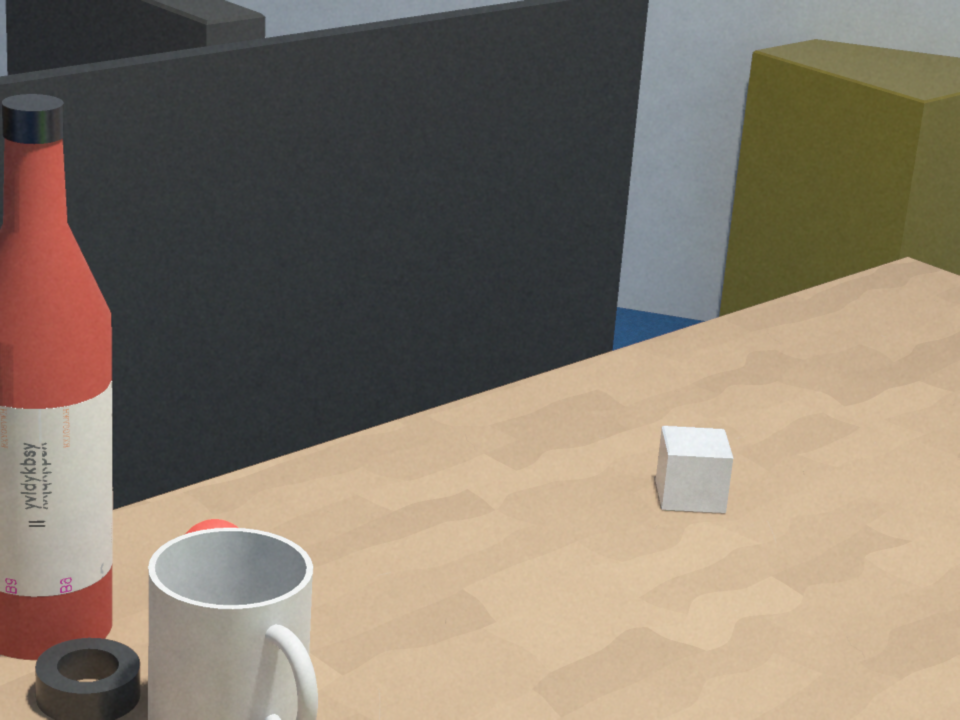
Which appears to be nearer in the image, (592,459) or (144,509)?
(144,509)

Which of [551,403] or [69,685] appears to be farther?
[551,403]

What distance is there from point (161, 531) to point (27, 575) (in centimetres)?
16.9

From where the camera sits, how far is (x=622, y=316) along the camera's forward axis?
4075 mm

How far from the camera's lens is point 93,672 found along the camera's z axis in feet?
3.45

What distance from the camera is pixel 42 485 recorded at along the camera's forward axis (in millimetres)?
1026

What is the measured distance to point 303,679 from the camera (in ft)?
3.10

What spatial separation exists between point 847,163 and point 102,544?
8.898 ft

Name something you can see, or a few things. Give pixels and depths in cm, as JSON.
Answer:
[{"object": "bottle", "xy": [50, 402], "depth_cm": 100.9}]

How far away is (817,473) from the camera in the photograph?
134.7cm

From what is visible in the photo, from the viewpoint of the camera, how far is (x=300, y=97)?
1.68 meters

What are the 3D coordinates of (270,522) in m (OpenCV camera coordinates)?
(-0.131, 0.101, 1.229)

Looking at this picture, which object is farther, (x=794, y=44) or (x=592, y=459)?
(x=794, y=44)

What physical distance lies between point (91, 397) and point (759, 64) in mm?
2823

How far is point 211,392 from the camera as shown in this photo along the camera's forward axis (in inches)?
67.85

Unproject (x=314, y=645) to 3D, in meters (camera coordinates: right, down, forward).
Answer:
(-0.092, 0.159, 1.100)

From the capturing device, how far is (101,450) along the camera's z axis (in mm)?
1044

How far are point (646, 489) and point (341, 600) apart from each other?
0.26 metres
